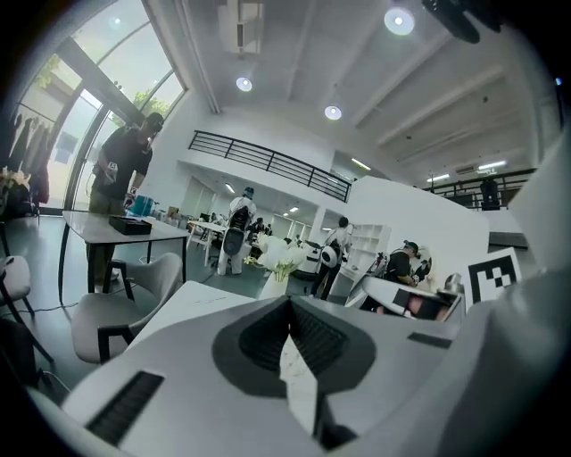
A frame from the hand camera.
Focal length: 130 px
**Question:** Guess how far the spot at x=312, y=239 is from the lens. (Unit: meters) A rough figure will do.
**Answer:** 4.25

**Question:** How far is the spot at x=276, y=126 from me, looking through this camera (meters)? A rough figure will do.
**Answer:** 4.14

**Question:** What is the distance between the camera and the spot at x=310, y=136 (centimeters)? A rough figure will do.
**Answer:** 431

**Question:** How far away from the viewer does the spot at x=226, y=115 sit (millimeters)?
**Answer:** 3892

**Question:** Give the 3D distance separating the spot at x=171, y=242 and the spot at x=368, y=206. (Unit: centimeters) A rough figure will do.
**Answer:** 399

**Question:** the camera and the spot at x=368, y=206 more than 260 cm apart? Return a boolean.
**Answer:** true

